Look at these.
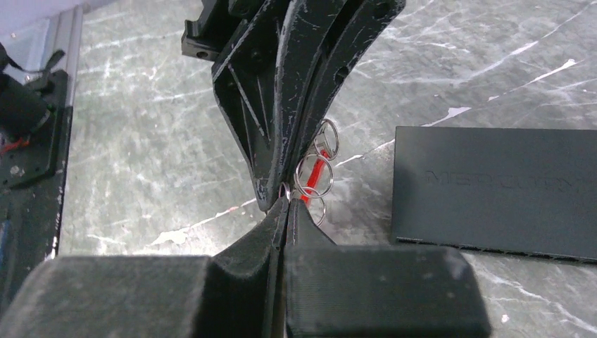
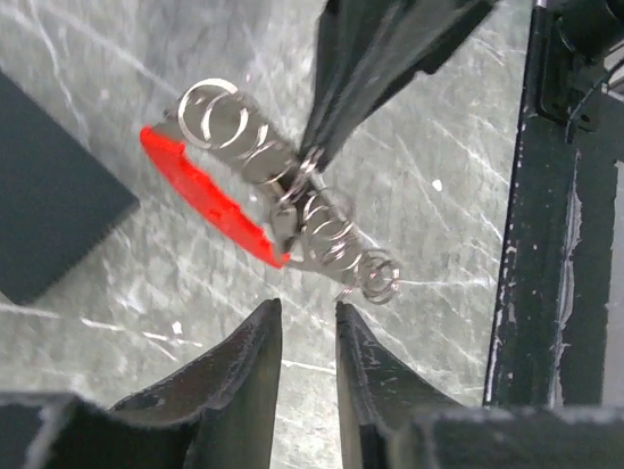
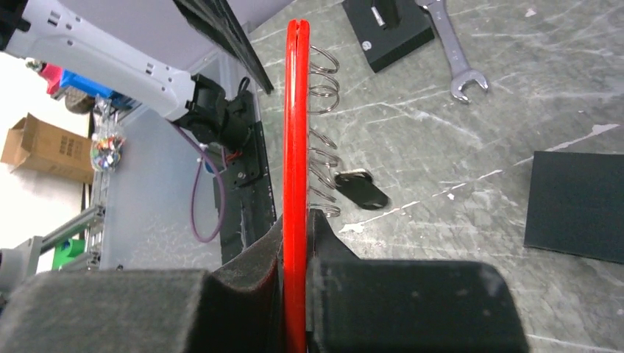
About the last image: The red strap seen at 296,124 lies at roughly 9 centimeters from the camera.
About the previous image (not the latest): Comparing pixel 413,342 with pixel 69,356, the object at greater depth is pixel 413,342.
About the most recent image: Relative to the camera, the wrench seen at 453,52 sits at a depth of 44 centimeters.
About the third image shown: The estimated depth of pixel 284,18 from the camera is 67 centimeters.
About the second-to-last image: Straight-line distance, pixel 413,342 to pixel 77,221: 26 centimeters.
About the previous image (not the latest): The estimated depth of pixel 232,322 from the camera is 36 centimeters.
